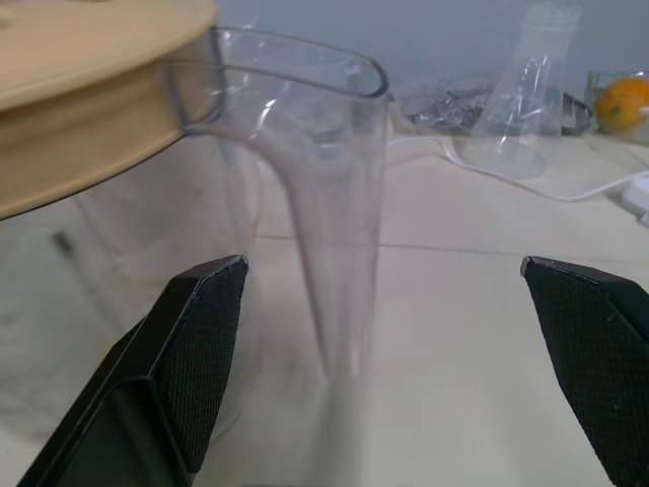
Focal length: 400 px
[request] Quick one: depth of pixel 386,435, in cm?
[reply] 20.5
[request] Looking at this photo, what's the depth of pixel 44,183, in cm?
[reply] 8.5
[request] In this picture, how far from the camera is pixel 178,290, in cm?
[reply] 7.4
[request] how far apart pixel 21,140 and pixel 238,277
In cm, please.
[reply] 5.2
